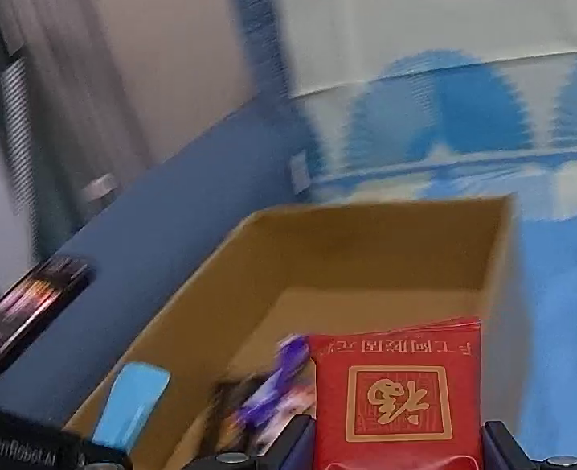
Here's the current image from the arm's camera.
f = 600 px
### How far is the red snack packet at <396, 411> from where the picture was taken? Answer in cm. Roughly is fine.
13 centimeters

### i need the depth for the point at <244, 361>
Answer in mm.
571 millimeters

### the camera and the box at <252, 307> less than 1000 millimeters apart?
yes

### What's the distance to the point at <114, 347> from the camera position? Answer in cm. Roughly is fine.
52 centimeters

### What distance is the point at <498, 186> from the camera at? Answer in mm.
752 millimeters

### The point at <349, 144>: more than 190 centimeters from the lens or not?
no

